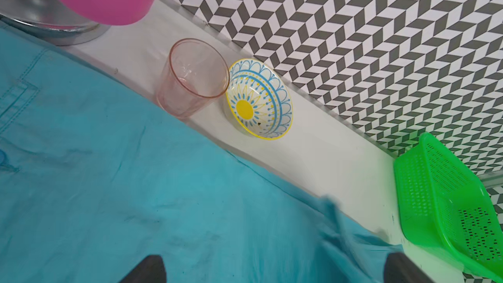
Do we move right or left to line up with the cloth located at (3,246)?
Answer: left
Find the left/right offset of the patterned bowl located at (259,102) relative to the tips of the gripper.
Answer: 9 mm to the right
What depth does the camera see the patterned bowl at?
Answer: 458 mm
depth from camera for the cloth
Answer: 218 mm
